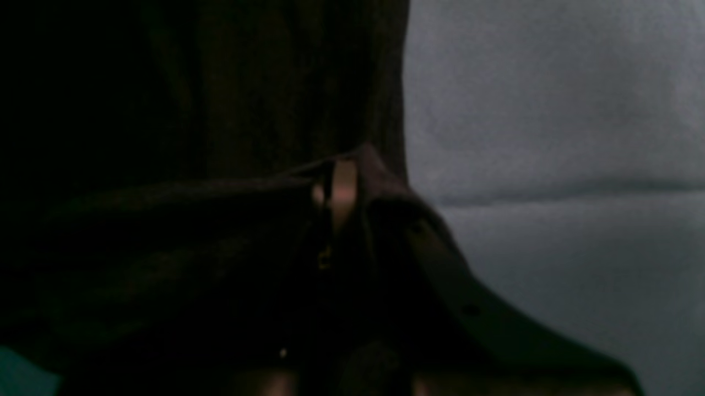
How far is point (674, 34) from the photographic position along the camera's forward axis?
6.25 inches

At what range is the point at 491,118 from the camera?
16.7 cm

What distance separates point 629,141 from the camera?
15.7 centimetres

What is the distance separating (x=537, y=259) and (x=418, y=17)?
152 millimetres

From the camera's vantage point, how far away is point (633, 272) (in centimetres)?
15.1

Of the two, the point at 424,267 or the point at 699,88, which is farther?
the point at 699,88

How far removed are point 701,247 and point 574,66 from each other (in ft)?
0.367

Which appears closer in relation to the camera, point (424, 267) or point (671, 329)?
point (424, 267)

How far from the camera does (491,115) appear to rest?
0.167m

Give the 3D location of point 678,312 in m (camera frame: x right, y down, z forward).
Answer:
(0.162, 0.057, 0.147)

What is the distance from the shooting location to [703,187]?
15.0 centimetres

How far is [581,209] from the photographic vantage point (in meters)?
0.158

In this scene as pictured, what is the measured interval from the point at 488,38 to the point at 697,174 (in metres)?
0.128

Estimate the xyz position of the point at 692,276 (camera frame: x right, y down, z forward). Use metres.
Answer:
(0.169, 0.039, 0.147)

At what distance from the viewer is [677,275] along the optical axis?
0.148 meters

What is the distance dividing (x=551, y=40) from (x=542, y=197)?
3.48 inches

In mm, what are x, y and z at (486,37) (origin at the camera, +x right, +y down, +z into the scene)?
(76, -92, 171)

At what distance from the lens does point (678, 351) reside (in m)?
0.145

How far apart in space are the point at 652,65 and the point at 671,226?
0.086 metres

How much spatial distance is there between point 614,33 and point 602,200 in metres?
0.093

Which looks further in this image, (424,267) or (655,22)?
(655,22)
